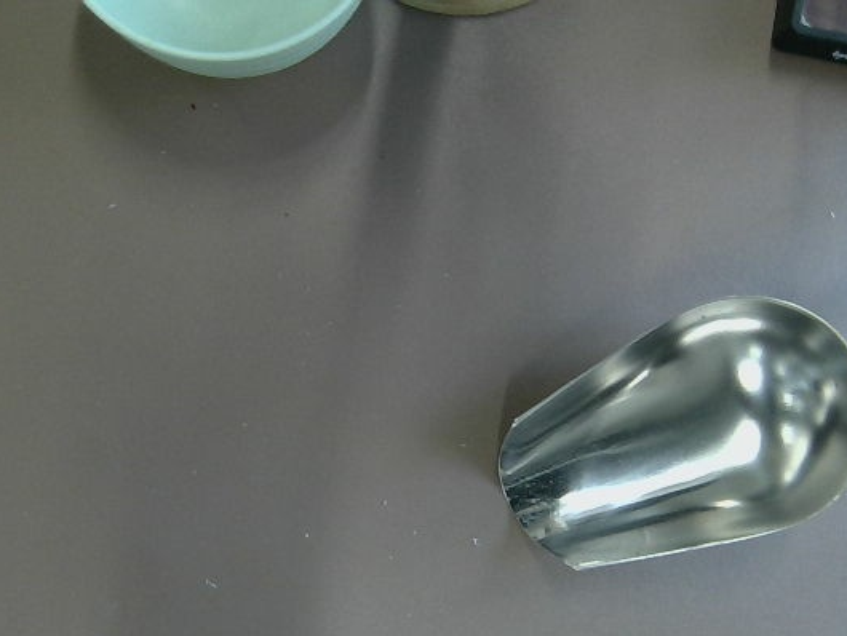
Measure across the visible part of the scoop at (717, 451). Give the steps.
Actual span ≈ 10.1 cm
Edge pixels: (686, 312), (737, 540)
Span in the image = √((737 - 686)² + (540 - 312)²) = 234 px
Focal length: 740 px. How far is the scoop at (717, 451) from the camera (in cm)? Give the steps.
Depth = focal length × actual span / span in the image = 740 × 10.1 / 234 = 31.9 cm
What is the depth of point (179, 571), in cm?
32.5
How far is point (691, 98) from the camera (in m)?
0.346
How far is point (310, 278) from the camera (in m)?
0.334
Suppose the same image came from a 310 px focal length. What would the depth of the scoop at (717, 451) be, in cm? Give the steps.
Depth = focal length × actual span / span in the image = 310 × 10.1 / 234 = 13.4 cm
